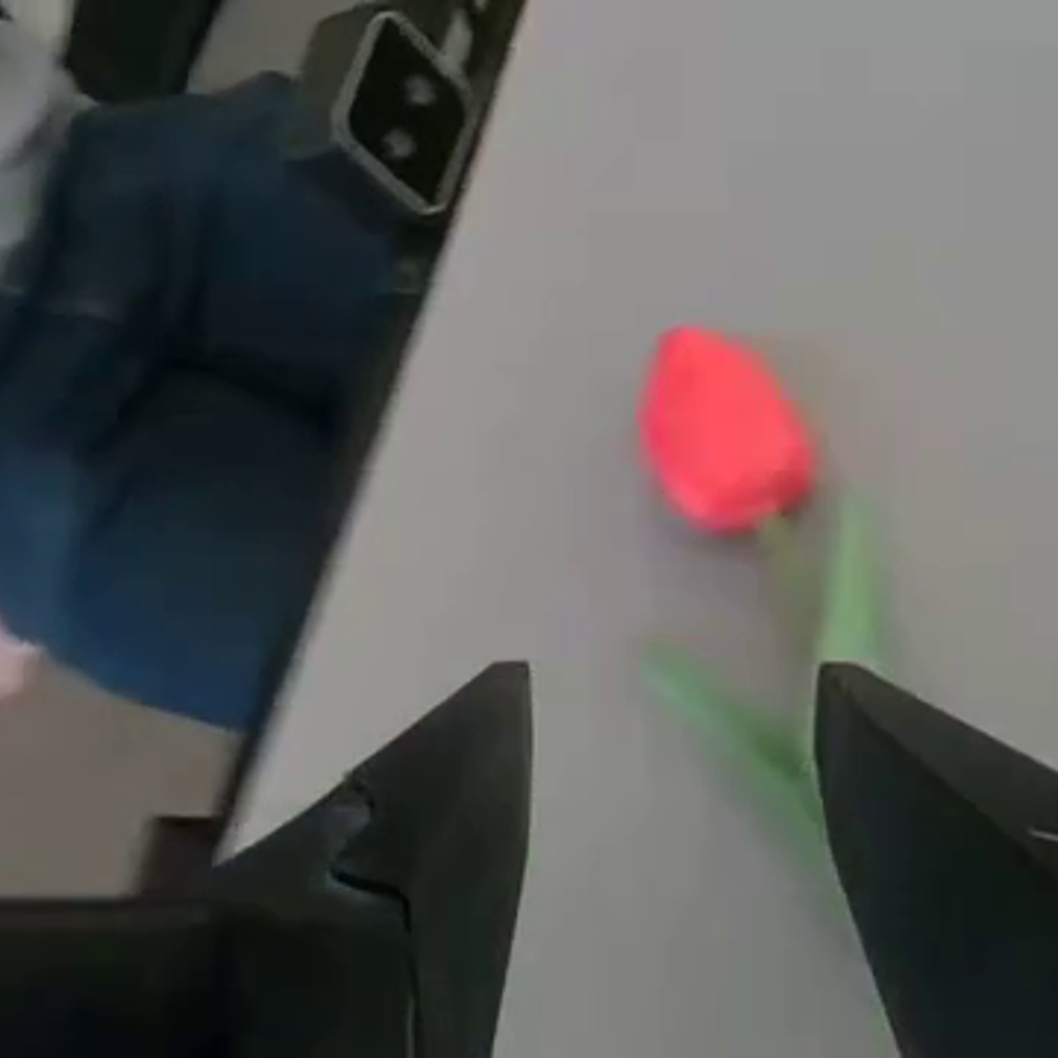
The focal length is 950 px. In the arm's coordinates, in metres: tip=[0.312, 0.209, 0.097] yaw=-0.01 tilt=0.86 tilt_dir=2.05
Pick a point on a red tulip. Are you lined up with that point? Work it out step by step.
Red tulip: at (721, 427)
Where the gripper would land, going straight down: (879, 783)
Error right in the picture ~ -0.018 m
Error up in the picture ~ 0.069 m
Picture right, in the arm's axes = (cos(yaw), sin(yaw)) = (cos(-0.01), sin(-0.01)) = (1.000, -0.010)
Picture up, in the arm's axes = (-sin(yaw), cos(yaw)) = (0.010, 1.000)
Move = error right * picture right + error up * picture up = -0.018 * (1.000, -0.010) + 0.069 * (0.010, 1.000) = (-0.017, 0.069) m
Target = tip + move = (0.312, 0.209) + (-0.017, 0.069) = (0.295, 0.278) m
Distance to move = sqrt((-0.017)**2 + 0.069**2) = 0.071 m
Lined up (within 0.02 m)? 0.071 >= 0.02, so no
